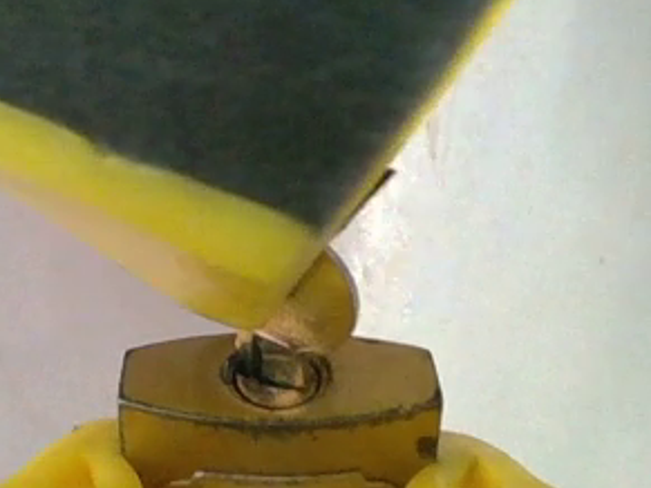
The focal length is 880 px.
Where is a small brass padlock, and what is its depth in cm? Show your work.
Pixel: (278, 417)
Edge pixels: (135, 471), (419, 471)
Apparent span = 419 − 135 = 284 px
Real span ≈ 2.6 cm
Depth = focal length × real span / apparent span = 880 × 2.6 / 284 = 8.1 cm
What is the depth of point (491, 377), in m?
0.165
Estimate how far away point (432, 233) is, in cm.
17.3
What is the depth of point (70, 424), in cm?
23.2
